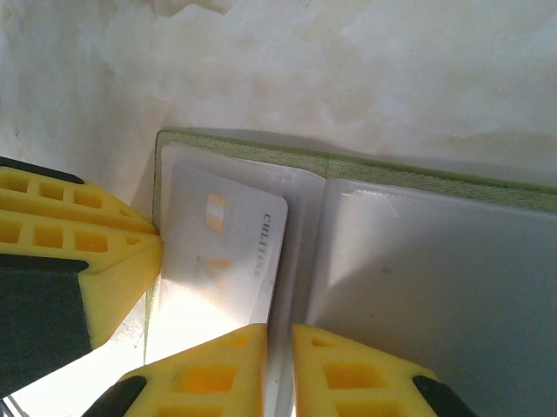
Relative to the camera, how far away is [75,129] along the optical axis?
0.548 ft

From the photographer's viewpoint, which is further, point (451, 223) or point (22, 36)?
point (22, 36)

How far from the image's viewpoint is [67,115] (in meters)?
0.170

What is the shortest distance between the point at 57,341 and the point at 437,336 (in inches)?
4.23

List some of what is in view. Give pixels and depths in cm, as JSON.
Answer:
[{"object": "card", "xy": [218, 252], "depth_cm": 11.3}]

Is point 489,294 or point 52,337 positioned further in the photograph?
point 52,337

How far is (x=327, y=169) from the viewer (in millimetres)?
94

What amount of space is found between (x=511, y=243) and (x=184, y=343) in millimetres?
113

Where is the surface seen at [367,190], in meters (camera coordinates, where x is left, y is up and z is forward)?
(-0.023, 0.005, 0.087)

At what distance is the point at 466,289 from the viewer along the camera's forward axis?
3.01 inches

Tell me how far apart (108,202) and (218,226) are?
4.9 cm

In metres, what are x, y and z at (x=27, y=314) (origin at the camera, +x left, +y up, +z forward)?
(0.069, -0.028, 0.093)

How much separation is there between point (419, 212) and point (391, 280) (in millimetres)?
18

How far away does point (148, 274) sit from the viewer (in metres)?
0.126

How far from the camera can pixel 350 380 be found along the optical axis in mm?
73

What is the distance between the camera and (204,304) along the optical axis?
0.390 ft

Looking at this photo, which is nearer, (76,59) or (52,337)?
(52,337)

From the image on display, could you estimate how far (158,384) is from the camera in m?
0.061
